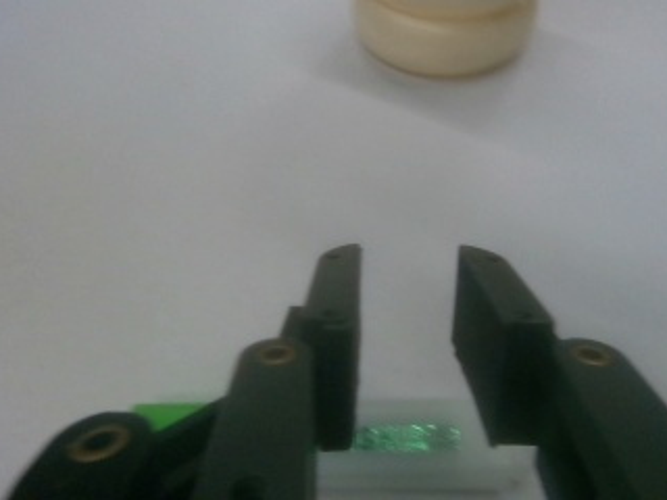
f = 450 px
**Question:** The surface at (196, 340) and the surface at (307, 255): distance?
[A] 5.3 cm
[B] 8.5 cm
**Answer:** A

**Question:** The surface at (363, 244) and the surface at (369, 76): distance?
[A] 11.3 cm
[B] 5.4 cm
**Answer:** A

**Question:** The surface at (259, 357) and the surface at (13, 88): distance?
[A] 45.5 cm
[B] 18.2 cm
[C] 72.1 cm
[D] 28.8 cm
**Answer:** D

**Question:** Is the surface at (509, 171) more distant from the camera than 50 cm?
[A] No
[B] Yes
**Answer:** A

